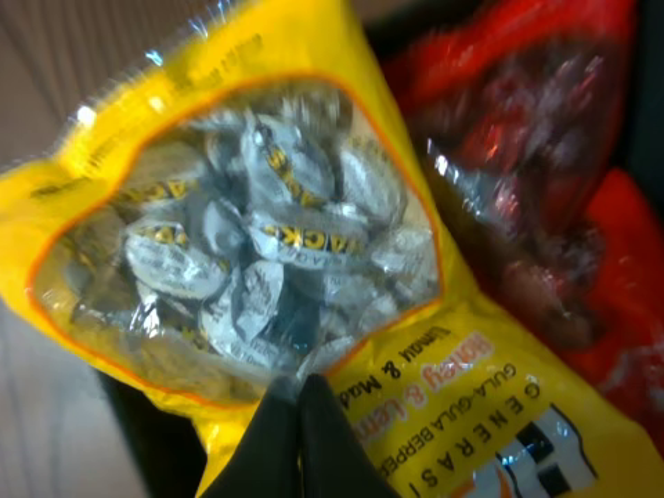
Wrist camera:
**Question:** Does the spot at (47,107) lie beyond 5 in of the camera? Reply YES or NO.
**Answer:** YES

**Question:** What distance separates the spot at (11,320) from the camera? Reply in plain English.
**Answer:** The camera is 8.1 in from the spot at (11,320).

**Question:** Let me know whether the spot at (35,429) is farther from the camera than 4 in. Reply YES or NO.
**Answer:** YES

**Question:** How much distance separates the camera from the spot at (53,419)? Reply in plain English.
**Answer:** Its depth is about 8.0 in.

